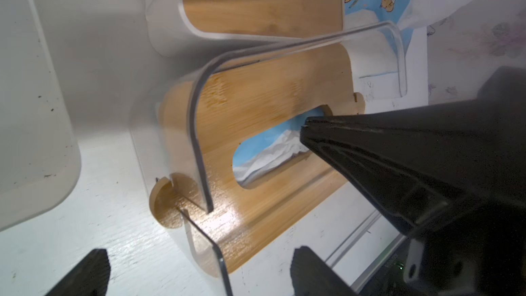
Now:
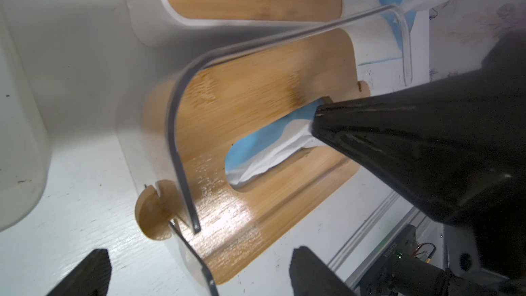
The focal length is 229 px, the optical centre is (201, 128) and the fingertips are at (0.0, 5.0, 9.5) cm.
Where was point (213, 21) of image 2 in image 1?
[224, 34]
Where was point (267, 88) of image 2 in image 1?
[272, 94]
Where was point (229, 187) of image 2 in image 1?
[235, 183]
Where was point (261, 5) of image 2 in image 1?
[268, 22]
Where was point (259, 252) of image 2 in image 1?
[260, 247]
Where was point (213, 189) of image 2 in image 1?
[221, 184]
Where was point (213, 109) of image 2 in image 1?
[224, 109]
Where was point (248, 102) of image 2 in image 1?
[255, 105]
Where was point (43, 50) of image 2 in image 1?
[71, 55]
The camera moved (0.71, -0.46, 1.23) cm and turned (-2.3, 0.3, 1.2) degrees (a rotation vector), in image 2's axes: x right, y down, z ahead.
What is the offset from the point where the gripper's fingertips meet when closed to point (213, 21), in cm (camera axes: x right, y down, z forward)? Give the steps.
In image 1: (224, 34)
Lens distortion: small
Without the rotation = (224, 34) rotated by (2.3, -0.3, -1.2) degrees = (221, 23)
Shift in x = 221 - 213 = 8 px, too small to triangulate
Depth by eye ≈ 13.3 cm
Right of the camera ≈ 0.7 cm
Down from the camera ≈ -5.8 cm
From the fingertips = (right, down, depth) - fingertips = (0.7, -5.8, 13.3) - (0.0, 5.0, 9.5) = (0.7, -10.8, 3.8) cm
Would the fingertips close on that exact spot? no
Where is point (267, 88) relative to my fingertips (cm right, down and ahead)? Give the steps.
In image 1: (272, 94)
Lens distortion: small
Without the rotation = (272, 94) rotated by (2.3, -0.3, -1.2) degrees = (270, 83)
Shift in y = 83 - 88 = -5 px, too small to triangulate
Depth by eye ≈ 12.1 cm
Right of the camera = (x - centre x) × depth / focal length = (267 - 201) × 12.1 / 229 = 3.5 cm
Down from the camera = (y - centre y) × depth / focal length = (88 - 128) × 12.1 / 229 = -2.1 cm
From the fingertips = (right, down, depth) - fingertips = (3.5, -2.1, 12.1) - (0.0, 5.0, 9.5) = (3.5, -7.1, 2.6) cm
Would the fingertips close on that exact spot? no
